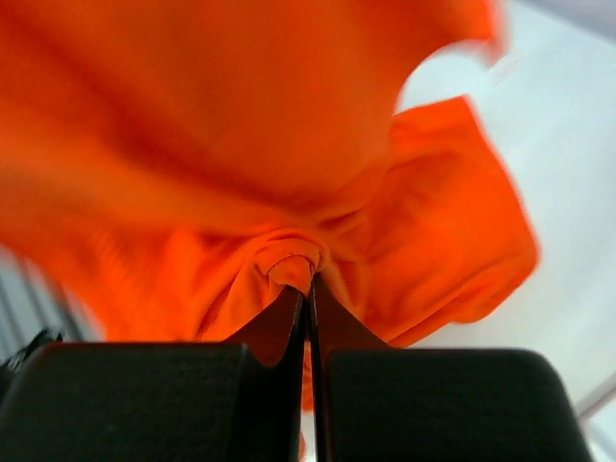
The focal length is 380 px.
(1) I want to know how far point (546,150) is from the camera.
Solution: 41.7 cm
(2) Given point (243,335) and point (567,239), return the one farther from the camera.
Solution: point (567,239)
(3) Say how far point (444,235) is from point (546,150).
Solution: 17.3 cm
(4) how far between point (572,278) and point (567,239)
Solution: 4.2 cm
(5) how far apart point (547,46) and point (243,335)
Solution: 58.5 cm
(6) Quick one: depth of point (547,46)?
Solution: 49.0 cm
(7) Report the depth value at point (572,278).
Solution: 34.7 cm
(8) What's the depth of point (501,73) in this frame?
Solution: 47.9 cm
